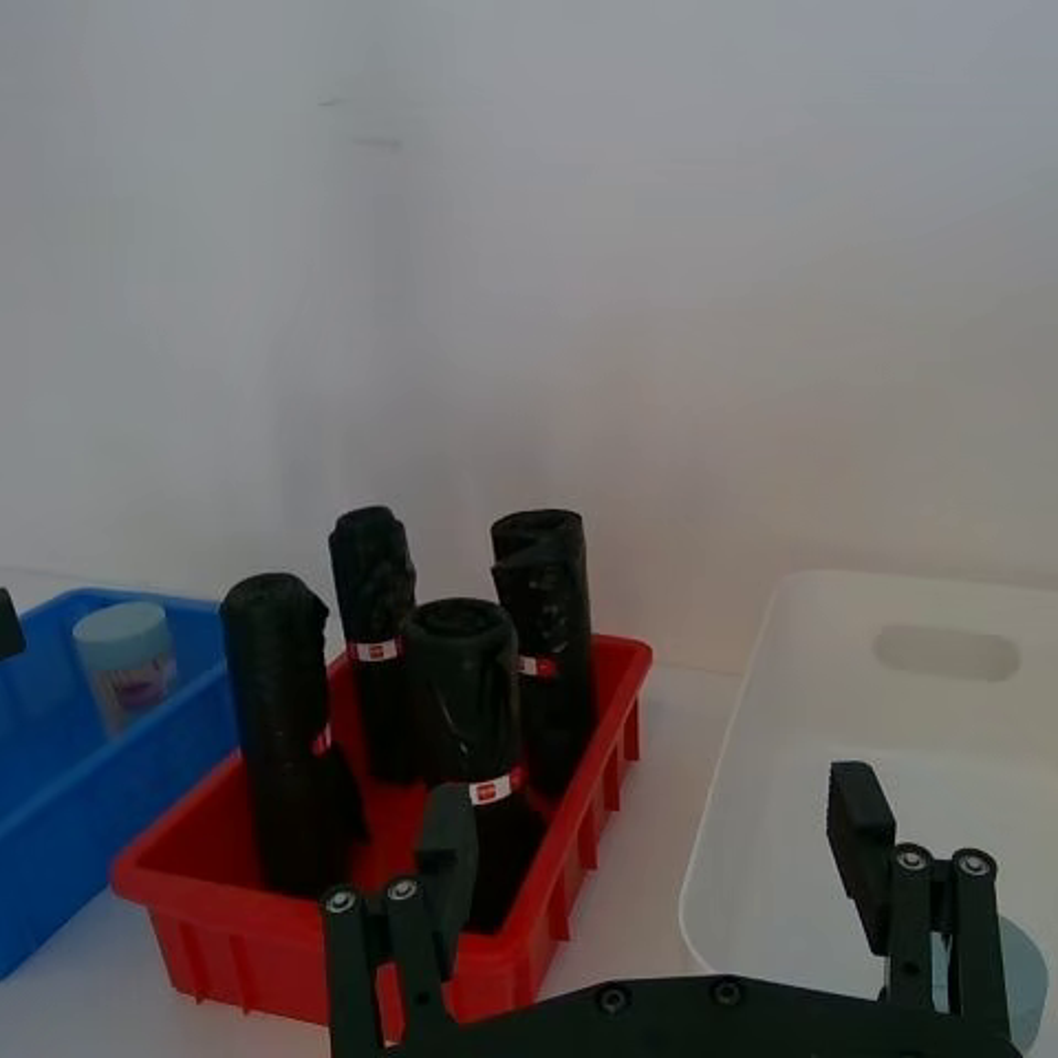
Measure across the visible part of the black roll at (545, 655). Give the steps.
Actual size ≈ 15.6 cm
Edge pixels: (535, 512), (556, 794)
Apparent size = sqrt((556 - 535)^2 + (794 - 512)^2) = 283 px
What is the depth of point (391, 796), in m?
0.495
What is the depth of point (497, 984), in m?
0.318
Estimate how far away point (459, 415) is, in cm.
59.9
